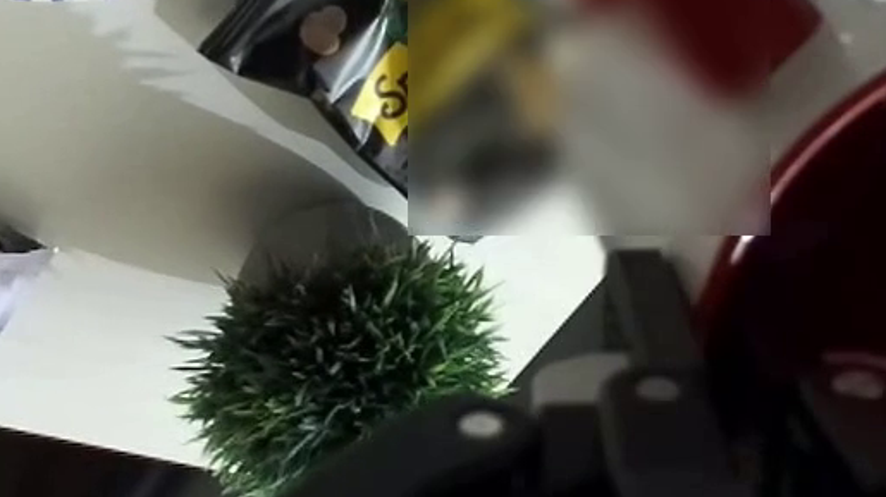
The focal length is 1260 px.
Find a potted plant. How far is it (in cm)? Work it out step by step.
Pixel: (344, 337)
Opposite edges: (179, 405), (469, 268)
Size in pixels = √((469 − 179)² + (405 − 268)²) = 321 px
Real size ≈ 12.7 cm
Depth = focal length × real size / size in pixels = 1260 × 12.7 / 321 = 49.9 cm
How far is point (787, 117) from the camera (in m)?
0.152
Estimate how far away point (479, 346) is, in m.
0.508
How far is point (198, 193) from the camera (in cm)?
53.9
